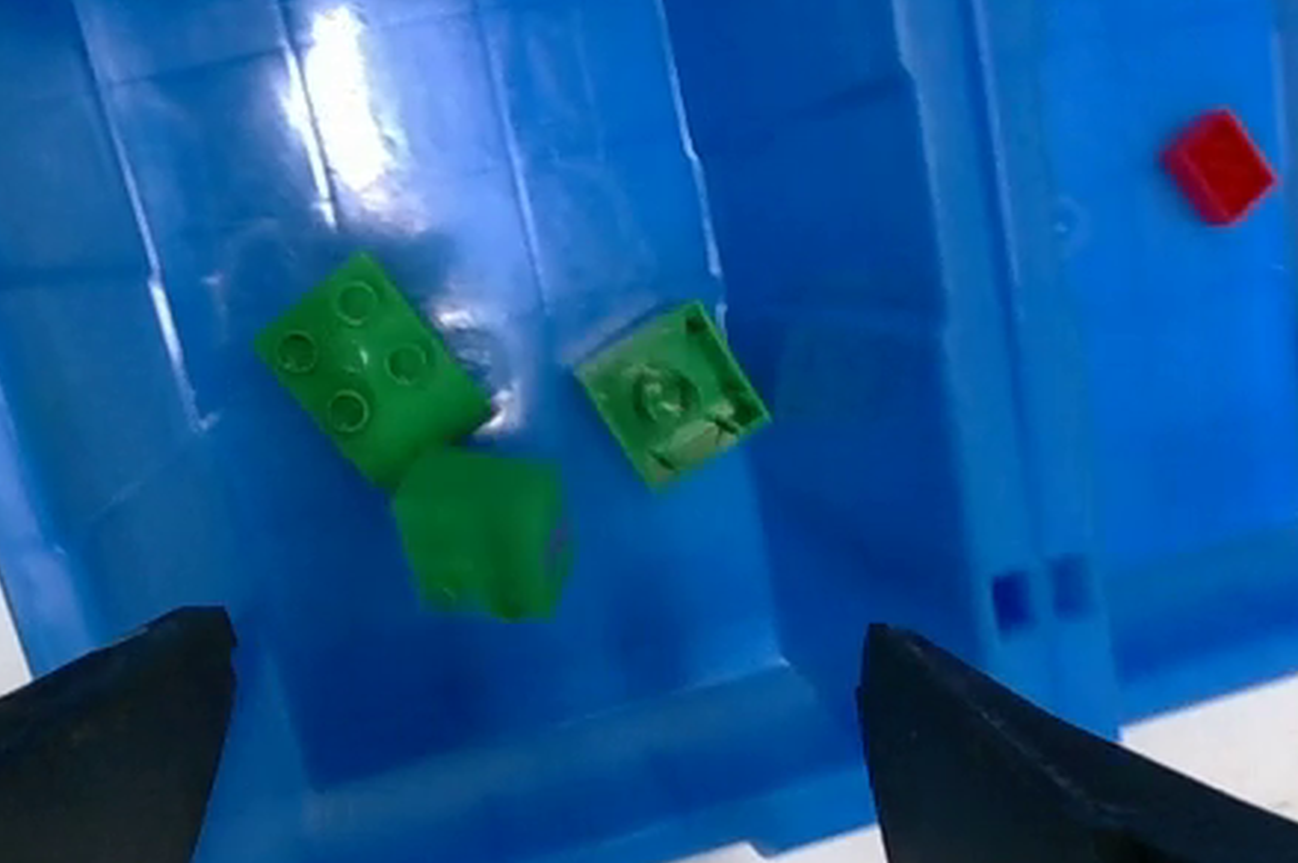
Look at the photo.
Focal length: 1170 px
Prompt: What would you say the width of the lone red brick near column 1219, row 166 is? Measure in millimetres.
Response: ~21 millimetres

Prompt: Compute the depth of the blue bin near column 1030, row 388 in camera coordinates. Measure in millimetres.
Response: ~177 millimetres

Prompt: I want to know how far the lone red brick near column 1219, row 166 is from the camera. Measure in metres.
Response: ~0.286 metres

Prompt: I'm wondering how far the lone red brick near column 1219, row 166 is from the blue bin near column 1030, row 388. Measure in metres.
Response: ~0.156 metres

